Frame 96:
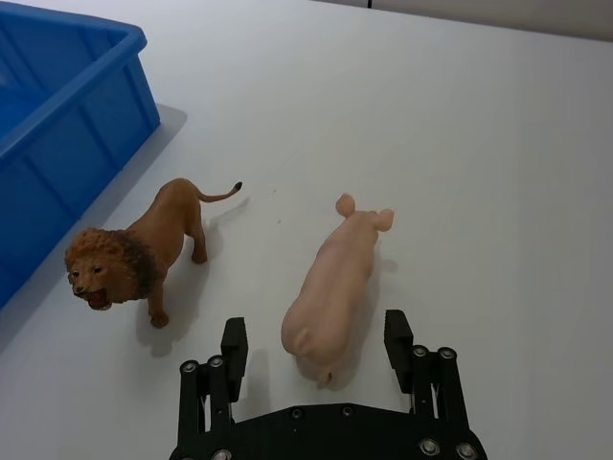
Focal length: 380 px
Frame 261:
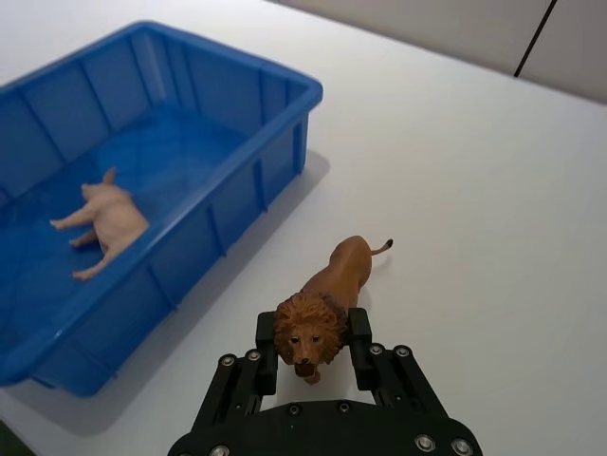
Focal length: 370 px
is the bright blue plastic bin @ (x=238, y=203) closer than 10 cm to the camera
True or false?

false

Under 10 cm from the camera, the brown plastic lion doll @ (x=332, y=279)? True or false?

false

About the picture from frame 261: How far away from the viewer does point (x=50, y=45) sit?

approx. 42.0 cm

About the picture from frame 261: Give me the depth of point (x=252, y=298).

approx. 23.4 cm

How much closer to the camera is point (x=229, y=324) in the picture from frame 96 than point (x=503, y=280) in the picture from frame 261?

8.7 cm

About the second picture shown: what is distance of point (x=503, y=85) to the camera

approx. 38.9 cm

